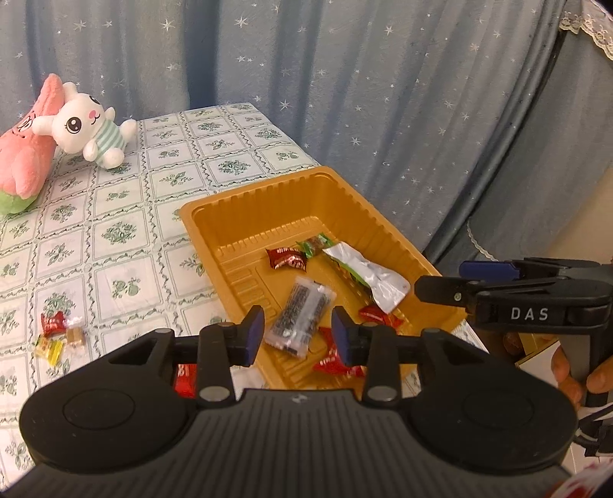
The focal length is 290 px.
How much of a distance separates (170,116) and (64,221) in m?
0.372

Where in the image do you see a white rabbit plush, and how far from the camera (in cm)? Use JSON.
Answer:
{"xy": [90, 126], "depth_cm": 35.4}

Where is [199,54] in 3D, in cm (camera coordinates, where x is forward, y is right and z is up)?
(57.6, -25.1, 47.4)

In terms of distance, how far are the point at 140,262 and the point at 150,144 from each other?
0.975 feet

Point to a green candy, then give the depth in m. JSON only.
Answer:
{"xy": [316, 245], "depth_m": 0.359}

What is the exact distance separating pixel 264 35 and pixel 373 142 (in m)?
0.468

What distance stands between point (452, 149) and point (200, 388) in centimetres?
119.7

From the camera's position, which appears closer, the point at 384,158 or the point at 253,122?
the point at 253,122

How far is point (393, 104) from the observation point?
743 mm

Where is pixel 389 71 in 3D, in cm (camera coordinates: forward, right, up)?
(67.1, 25.6, 48.1)

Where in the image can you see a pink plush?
(27, 145)

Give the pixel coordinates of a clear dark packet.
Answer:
(302, 318)

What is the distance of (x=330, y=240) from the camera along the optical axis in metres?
0.368

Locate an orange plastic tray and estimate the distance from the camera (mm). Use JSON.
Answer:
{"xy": [253, 207], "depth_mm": 350}

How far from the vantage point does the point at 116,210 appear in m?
0.362

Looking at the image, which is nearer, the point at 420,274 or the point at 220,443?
the point at 220,443

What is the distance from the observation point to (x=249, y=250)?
14.07 inches

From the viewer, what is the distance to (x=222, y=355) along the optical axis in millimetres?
78

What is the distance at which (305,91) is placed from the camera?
75.0 cm

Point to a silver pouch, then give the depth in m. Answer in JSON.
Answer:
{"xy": [367, 274], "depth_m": 0.318}

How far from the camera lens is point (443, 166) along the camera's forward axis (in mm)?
1049

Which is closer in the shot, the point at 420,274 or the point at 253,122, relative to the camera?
the point at 420,274

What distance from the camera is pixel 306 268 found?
1.153ft
